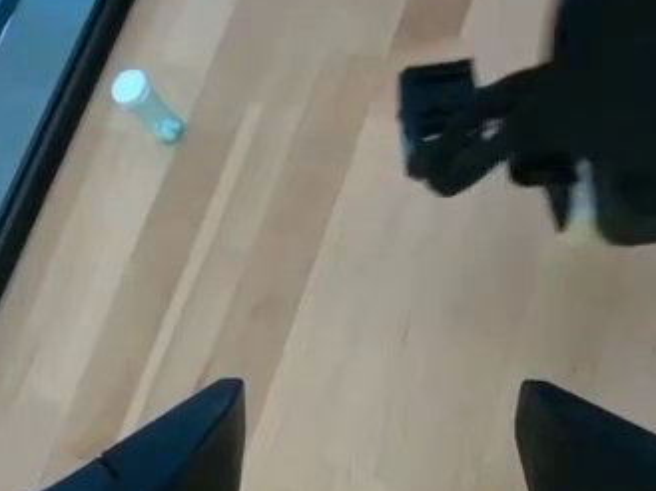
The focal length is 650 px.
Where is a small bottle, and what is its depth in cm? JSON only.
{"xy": [136, 94], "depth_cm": 44.5}
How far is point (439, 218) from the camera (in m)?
0.42
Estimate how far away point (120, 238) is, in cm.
49.1
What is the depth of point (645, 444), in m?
0.08
